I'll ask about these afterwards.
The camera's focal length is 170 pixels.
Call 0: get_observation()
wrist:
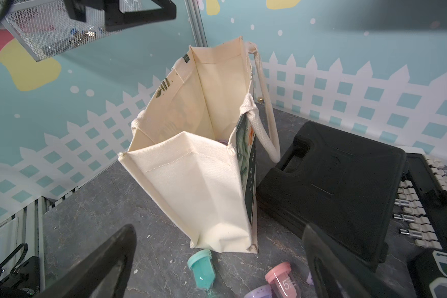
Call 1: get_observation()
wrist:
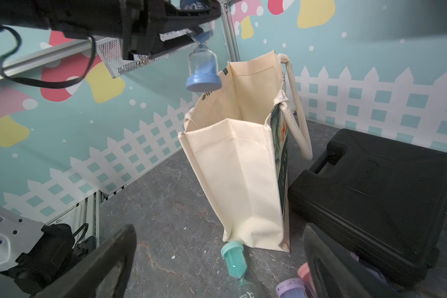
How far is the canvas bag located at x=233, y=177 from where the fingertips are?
17.4 cm
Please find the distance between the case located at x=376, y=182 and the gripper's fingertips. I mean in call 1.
30.9 cm
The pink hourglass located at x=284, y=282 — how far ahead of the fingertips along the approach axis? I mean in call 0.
7.6 cm
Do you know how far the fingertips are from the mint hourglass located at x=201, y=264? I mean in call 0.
24.7 cm
